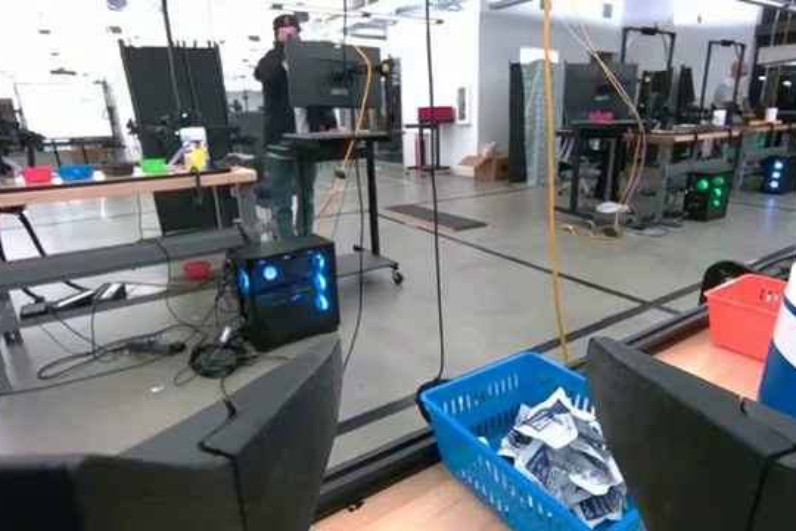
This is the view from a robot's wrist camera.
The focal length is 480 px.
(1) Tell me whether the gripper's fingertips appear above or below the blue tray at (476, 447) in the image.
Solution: Above
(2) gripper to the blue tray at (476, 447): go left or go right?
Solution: Right
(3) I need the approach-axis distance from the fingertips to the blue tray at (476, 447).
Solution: ~13.4 centimeters
